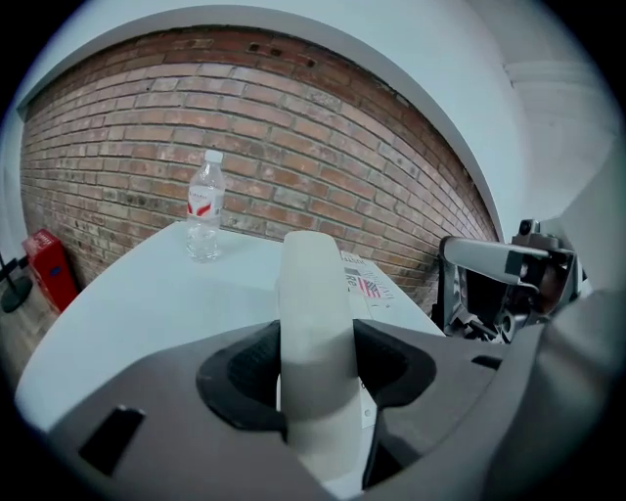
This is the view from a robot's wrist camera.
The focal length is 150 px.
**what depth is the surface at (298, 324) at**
76mm.

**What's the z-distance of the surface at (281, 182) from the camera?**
440mm.

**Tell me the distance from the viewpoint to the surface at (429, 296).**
1064mm.

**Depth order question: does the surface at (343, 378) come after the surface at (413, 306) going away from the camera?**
No.

